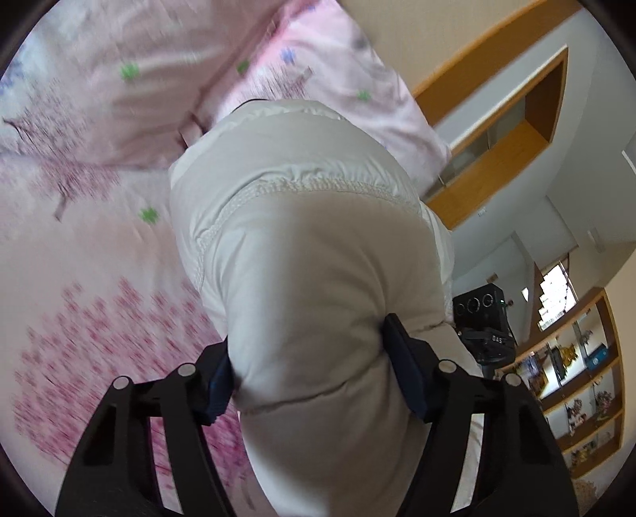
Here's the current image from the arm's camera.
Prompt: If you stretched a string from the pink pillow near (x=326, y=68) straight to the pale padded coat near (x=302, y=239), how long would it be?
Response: 33.3 centimeters

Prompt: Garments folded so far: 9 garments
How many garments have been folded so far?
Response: 9 garments

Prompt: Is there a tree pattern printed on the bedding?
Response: Yes, there is.

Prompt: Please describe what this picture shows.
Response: A black two-fingered gripper is positioned at a pale padded garment lying on bedding printed with pink trees, with wooden shelves in the background to the right.

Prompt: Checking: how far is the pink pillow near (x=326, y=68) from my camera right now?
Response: 27.9 centimeters

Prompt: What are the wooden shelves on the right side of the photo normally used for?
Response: They are normally used for storing and displaying items.

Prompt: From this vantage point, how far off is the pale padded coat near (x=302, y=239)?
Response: 9.0 centimeters

